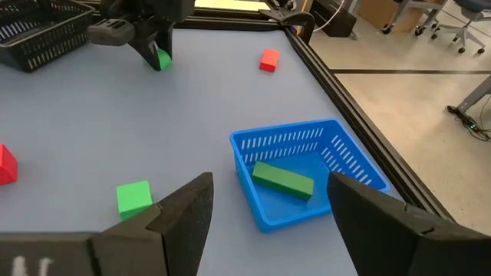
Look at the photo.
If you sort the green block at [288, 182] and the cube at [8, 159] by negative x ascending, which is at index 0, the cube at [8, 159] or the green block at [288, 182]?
the green block

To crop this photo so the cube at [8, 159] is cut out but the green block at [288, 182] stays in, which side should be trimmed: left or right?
left

